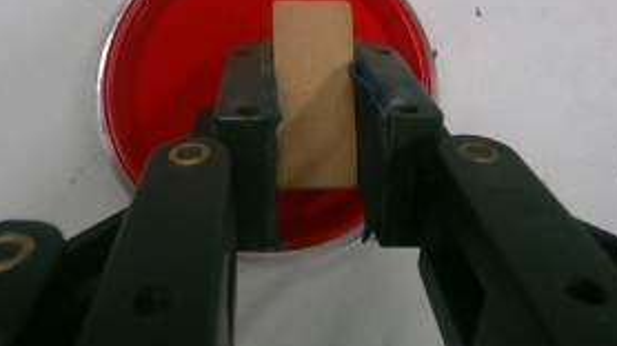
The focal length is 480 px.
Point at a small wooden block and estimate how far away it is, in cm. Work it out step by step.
Position in the image: (311, 21)
Opposite edges: (311, 2), (318, 188)
Apparent size = sqrt((318 - 311)^2 + (188 - 2)^2) = 186 px
True size: about 3.8 cm
Depth = focal length * true size / apparent size = 480 * 3.8 / 186 = 9.8 cm
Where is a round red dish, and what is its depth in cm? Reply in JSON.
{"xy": [196, 12], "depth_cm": 11.5}
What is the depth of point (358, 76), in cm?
9.5
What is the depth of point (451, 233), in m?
0.074
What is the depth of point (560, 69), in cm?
13.1
